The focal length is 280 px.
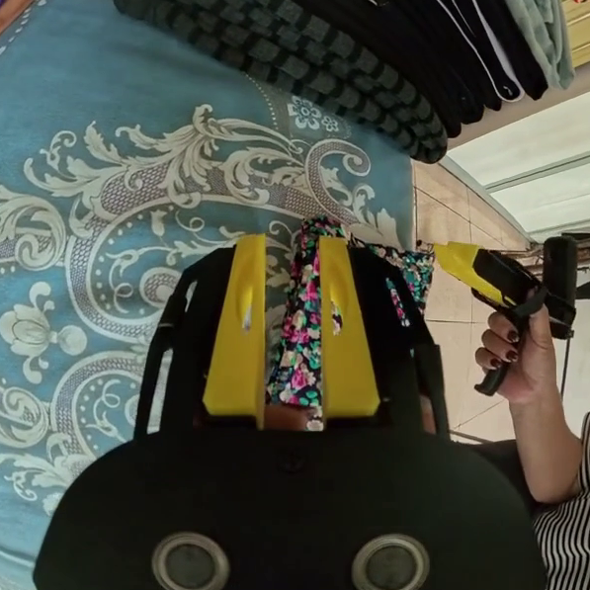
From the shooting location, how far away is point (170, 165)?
0.636 ft

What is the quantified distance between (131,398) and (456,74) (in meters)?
0.449

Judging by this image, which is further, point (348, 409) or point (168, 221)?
point (168, 221)

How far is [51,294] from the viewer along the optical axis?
0.153 metres

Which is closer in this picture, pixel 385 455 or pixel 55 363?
pixel 385 455

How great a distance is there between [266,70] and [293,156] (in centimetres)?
9.6

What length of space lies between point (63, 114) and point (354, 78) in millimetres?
281

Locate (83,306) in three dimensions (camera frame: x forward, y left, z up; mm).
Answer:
(165, 149, -14)

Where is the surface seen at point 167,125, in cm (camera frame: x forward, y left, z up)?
(19.0, 10.8, 13.9)

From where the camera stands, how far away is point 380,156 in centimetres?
30.2

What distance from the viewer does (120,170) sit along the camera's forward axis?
6.87 inches

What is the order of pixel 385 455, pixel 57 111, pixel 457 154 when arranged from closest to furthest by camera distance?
pixel 385 455
pixel 57 111
pixel 457 154

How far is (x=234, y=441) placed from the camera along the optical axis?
55 mm

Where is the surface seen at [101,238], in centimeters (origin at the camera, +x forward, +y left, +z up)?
(17.0, 14.1, 3.6)

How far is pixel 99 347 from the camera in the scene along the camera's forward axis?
6.70 inches

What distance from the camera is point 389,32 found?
179mm

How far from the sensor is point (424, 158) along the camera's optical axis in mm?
333

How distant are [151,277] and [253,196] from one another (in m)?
0.109

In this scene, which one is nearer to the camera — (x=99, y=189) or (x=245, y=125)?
(x=99, y=189)

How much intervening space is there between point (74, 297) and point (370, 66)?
331 millimetres

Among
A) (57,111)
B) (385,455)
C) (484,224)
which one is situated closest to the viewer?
(385,455)

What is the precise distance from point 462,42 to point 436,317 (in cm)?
151.9

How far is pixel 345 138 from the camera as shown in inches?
11.01
